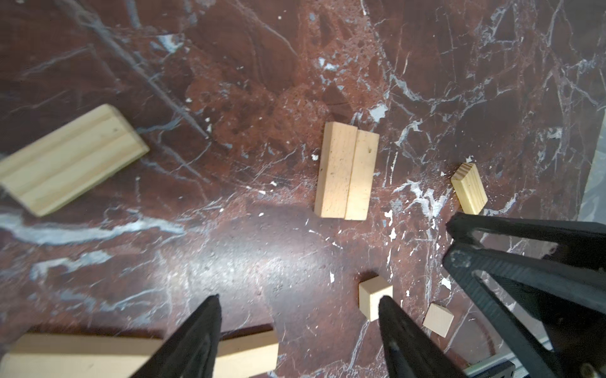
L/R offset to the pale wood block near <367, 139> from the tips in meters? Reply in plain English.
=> 0.060 m right or so.
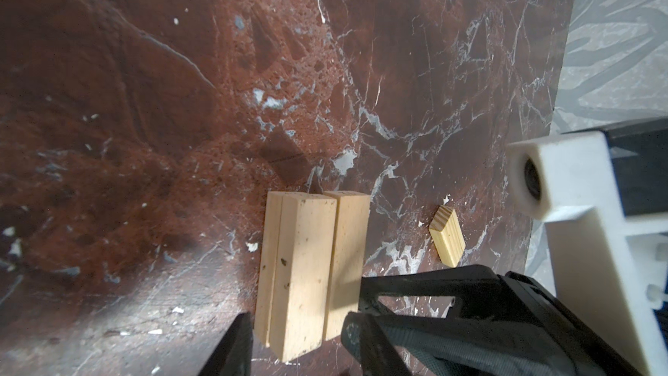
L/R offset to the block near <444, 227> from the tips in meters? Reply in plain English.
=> 0.131 m right or so.
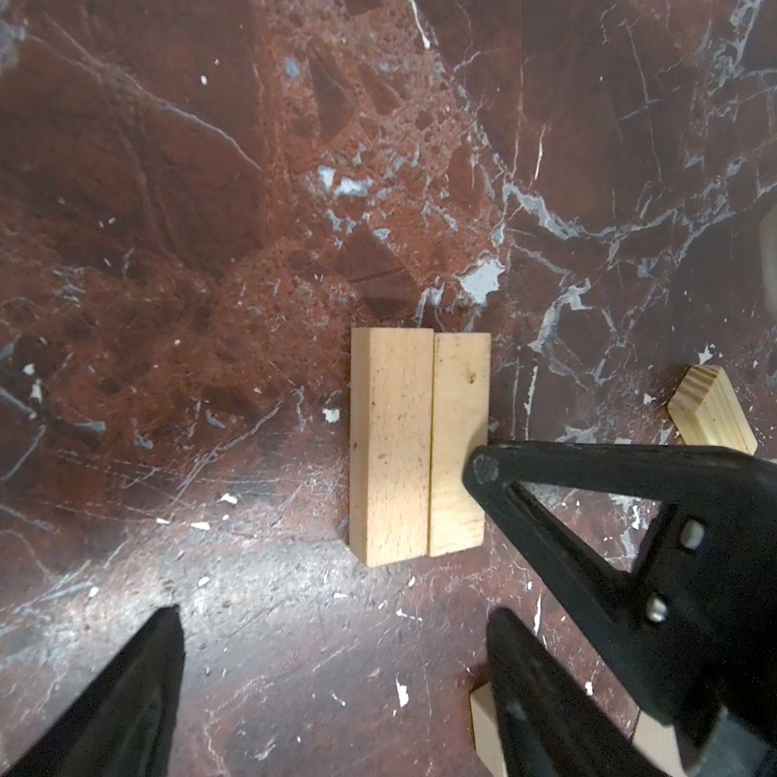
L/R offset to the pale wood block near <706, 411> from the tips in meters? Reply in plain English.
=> 0.186 m right or so.
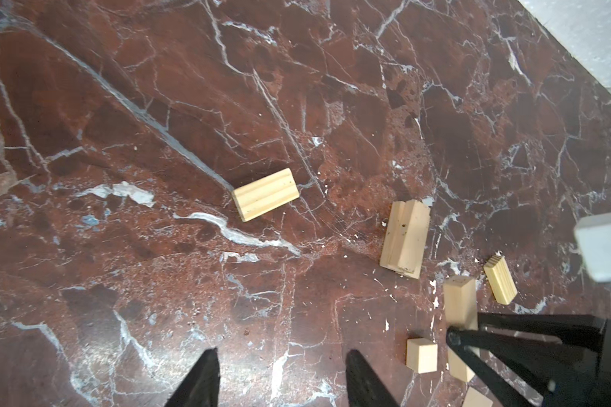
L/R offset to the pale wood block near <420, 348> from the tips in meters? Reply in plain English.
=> 0.160 m right or so.
